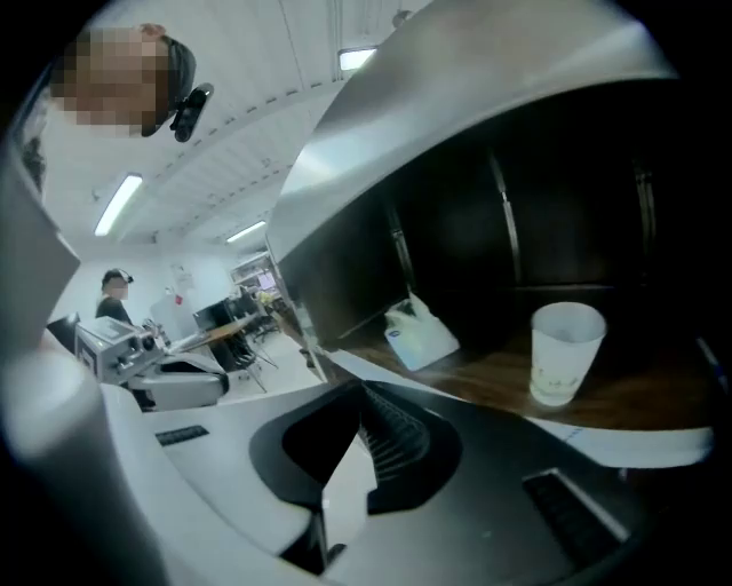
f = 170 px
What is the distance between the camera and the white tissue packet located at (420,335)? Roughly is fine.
around 244 millimeters
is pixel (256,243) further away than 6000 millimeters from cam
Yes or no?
no
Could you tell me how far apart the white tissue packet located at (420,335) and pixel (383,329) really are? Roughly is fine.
around 166 millimeters
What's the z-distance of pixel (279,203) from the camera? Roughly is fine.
around 208 millimeters
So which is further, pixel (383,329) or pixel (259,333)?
pixel (259,333)
